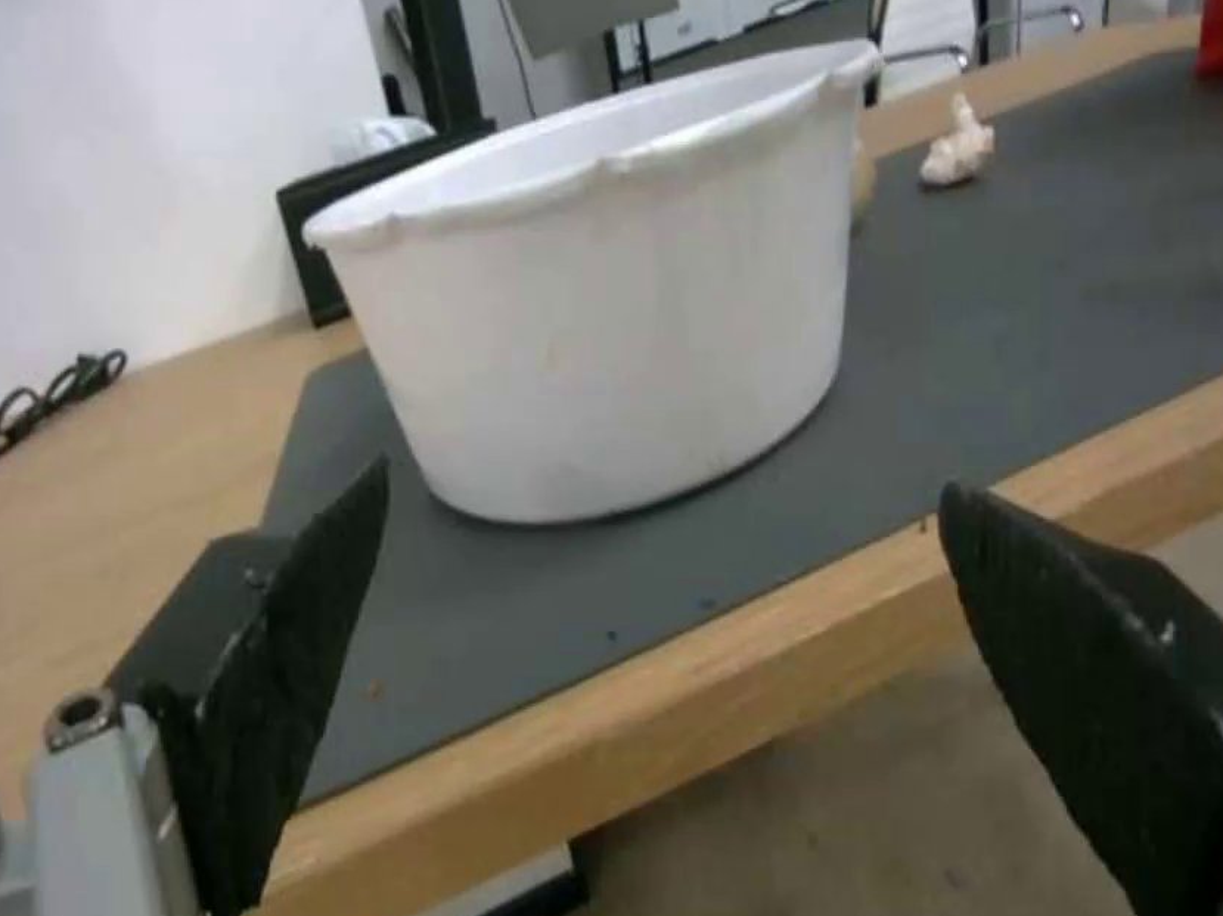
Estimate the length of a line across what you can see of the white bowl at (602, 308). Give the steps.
Actual size ~ 17.6 cm
Edges: (383, 382), (849, 226)
Size in the image = sqrt((849 - 383)**2 + (382 - 226)**2) = 491 px
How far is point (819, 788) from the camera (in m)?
1.136
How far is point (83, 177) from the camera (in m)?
0.682
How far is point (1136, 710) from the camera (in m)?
0.082
